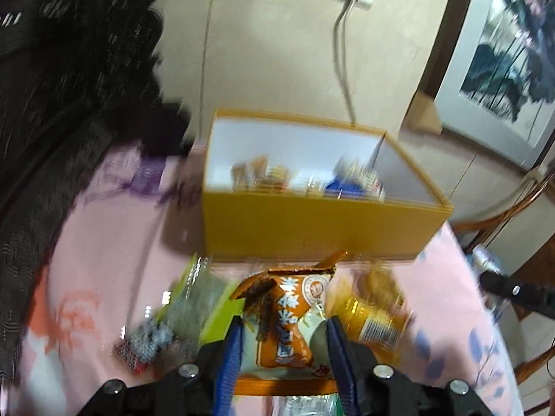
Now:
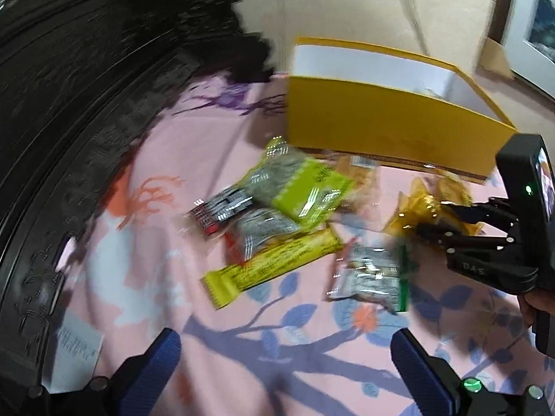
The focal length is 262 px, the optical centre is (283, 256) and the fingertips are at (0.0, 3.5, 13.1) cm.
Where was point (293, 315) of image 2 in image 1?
out of view
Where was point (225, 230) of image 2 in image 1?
[154, 365]
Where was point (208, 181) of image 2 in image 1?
[128, 300]
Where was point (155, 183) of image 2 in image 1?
[73, 304]
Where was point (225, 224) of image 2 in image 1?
[152, 362]
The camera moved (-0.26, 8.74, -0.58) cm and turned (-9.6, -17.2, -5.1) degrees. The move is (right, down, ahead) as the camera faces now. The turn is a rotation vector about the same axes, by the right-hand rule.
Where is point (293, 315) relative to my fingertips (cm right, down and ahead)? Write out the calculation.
Match in image 1: out of view, so can't triangulate
Estimated depth ≈ 23.5 cm
Right of the camera = (x - centre x) * depth / focal length = (293 - 283) * 23.5 / 262 = 0.9 cm
Down from the camera = (y - centre y) * depth / focal length = (315 - 256) * 23.5 / 262 = 5.3 cm
From the fingertips = (right, down, depth) - fingertips = (0.9, 5.3, 23.5) - (0.0, 3.5, 13.1) = (0.9, 1.8, 10.4) cm
Would closing now pinch that exact spot? no
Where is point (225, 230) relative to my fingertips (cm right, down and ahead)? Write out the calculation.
Match in image 1: (154, 365)
Lens distortion: too large to triangulate
Estimated depth ≈ 27.2 cm
Right of the camera = (x - centre x) * depth / focal length = (225 - 283) * 27.2 / 262 = -6.0 cm
Down from the camera = (y - centre y) * depth / focal length = (230 - 256) * 27.2 / 262 = -2.7 cm
From the fingertips = (right, down, depth) - fingertips = (-6.0, -2.7, 27.2) - (0.0, 3.5, 13.1) = (-6.0, -6.2, 14.1) cm
Would closing now pinch that exact spot? no
